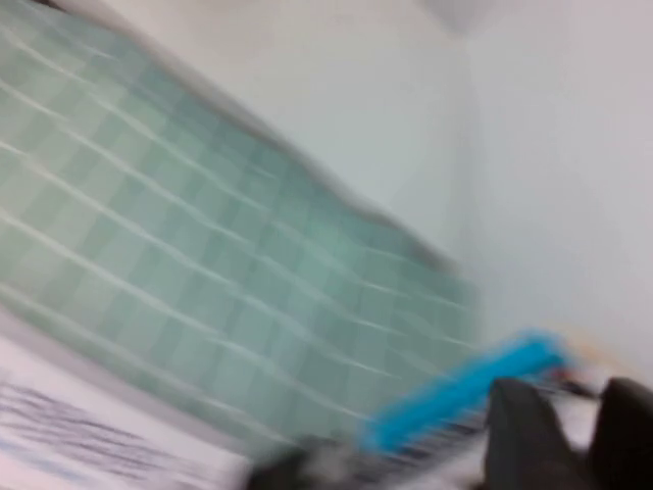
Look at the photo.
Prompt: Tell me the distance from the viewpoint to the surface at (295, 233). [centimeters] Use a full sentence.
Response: The surface at (295, 233) has a depth from the camera of 59.2 cm.

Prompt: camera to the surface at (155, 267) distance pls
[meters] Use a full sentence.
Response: From the viewpoint of this photo, the surface at (155, 267) is 0.464 m away.

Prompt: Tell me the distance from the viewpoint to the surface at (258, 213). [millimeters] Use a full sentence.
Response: Relative to the camera, the surface at (258, 213) sits at a depth of 573 mm.

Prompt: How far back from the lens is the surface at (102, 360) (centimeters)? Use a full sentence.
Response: Along the camera's viewing axis, the surface at (102, 360) is 40.0 cm out.

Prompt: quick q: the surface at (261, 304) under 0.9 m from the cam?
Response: yes

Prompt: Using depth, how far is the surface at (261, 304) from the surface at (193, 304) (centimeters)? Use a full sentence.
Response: In the real scene, the surface at (261, 304) and the surface at (193, 304) are separated by 6.6 cm, point to point.

